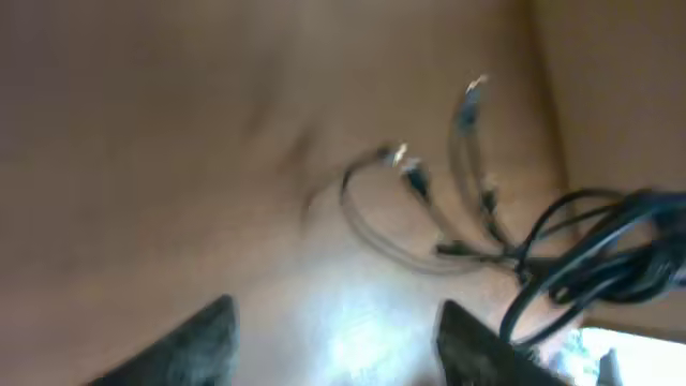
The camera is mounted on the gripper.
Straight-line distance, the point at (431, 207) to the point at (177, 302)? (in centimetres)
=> 33.6
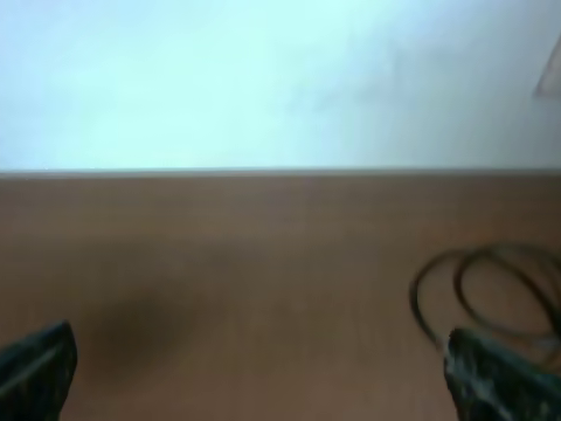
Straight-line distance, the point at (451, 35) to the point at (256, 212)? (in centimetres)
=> 34.1
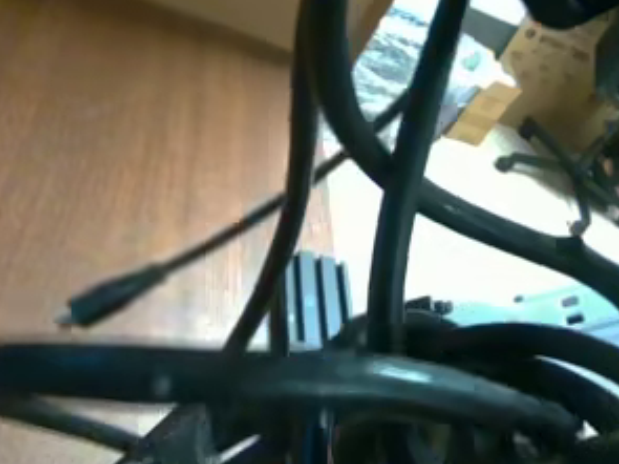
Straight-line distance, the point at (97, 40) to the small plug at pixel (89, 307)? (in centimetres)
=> 32.8
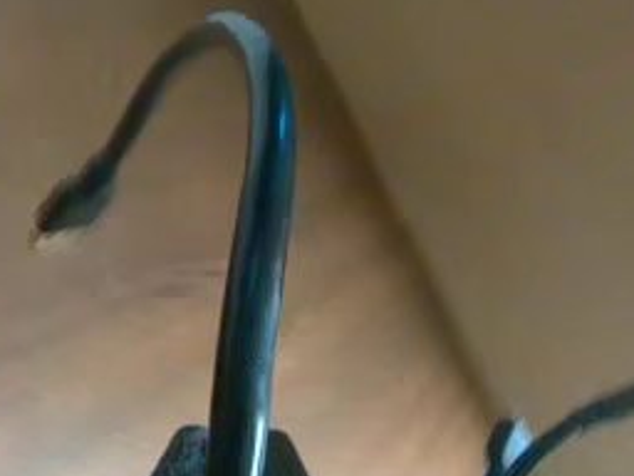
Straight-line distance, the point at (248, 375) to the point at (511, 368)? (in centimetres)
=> 91.4
